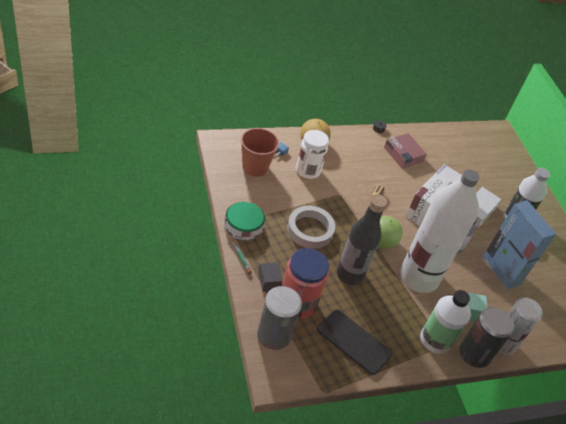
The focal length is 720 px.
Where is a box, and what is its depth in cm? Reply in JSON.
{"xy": [405, 150], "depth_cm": 174.5}
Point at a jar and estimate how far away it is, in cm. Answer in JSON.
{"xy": [312, 154], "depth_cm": 160.3}
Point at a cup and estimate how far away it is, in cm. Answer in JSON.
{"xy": [260, 145], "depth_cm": 165.8}
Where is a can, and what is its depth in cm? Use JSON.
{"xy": [244, 220], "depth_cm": 150.8}
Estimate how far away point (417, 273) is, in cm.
146.5
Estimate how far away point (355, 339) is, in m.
1.389
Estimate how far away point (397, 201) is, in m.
1.667
